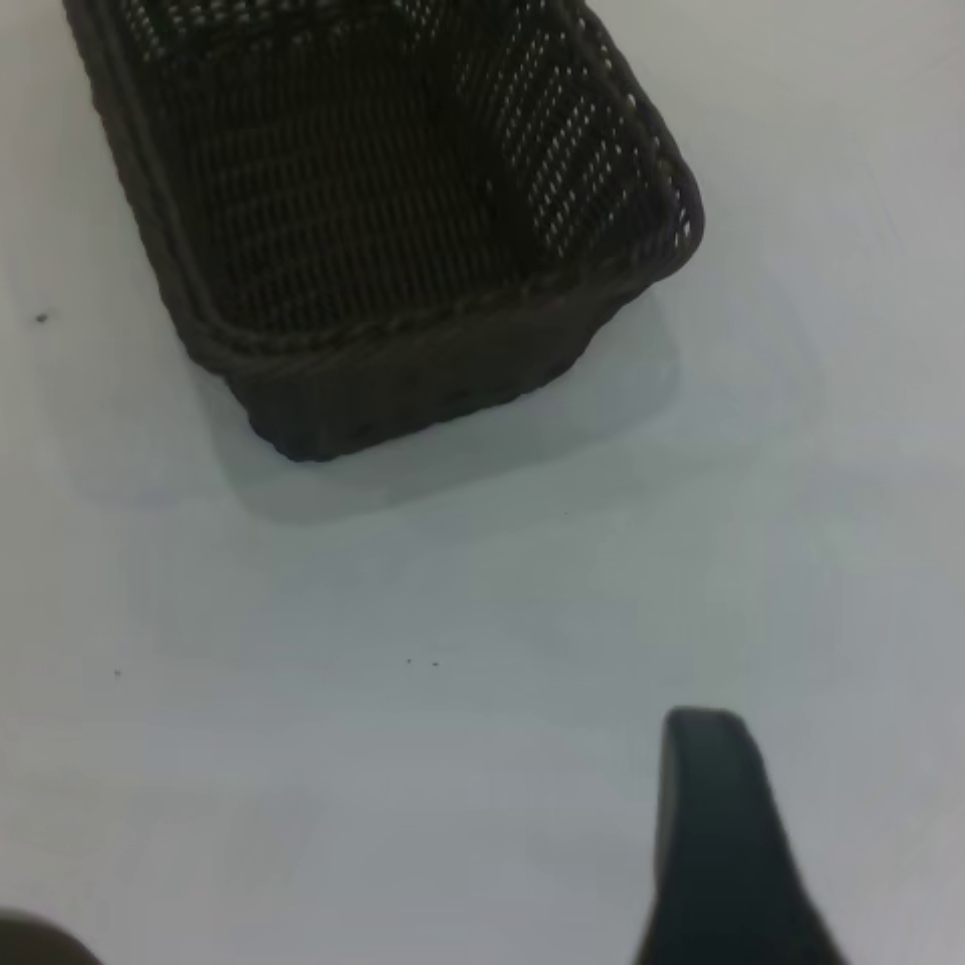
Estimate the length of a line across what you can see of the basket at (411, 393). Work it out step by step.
Actual size ~ 18.9 cm
Edges: (145, 247), (639, 85)
Size in pixels = sqrt((639 - 145)**2 + (247 - 85)**2) = 520 px
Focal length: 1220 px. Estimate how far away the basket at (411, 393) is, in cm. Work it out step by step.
Depth = focal length * actual size / size in pixels = 1220 * 18.9 / 520 = 44.3 cm
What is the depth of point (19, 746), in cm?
43.6
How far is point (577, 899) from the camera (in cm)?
41.4
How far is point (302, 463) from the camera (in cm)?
49.7
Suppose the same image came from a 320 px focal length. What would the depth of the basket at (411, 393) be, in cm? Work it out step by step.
Depth = focal length * actual size / size in pixels = 320 * 18.9 / 520 = 11.6 cm
